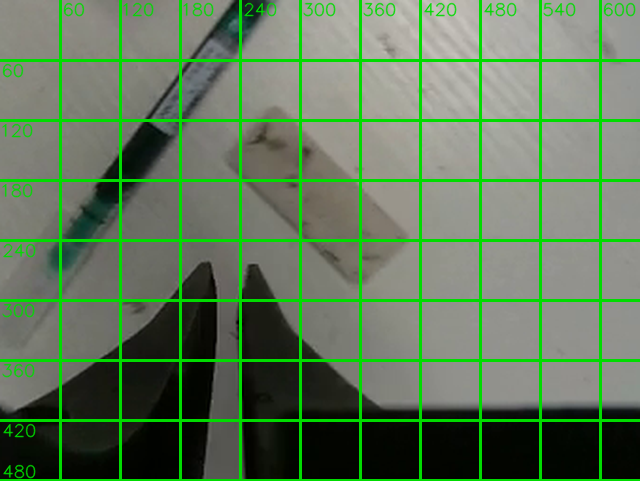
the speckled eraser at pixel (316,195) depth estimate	22 cm
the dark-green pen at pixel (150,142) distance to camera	21 cm
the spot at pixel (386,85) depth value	22 cm
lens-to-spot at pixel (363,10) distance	21 cm
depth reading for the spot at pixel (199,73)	21 cm
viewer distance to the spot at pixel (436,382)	23 cm
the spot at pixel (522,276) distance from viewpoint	23 cm
